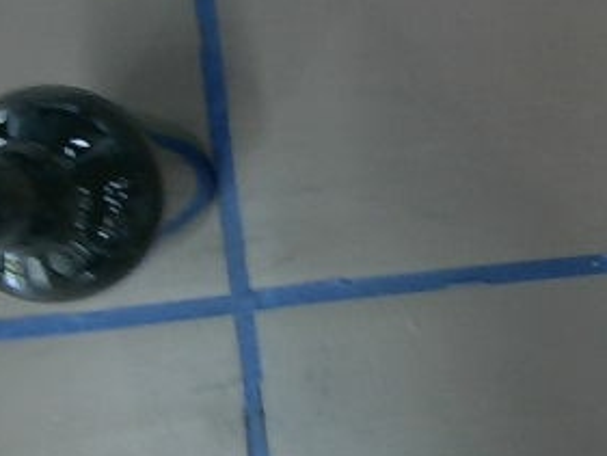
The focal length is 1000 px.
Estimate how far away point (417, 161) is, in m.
0.476
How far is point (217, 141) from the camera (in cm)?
47.5
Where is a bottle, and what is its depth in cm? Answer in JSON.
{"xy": [44, 191], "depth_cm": 28.3}
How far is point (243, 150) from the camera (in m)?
0.475
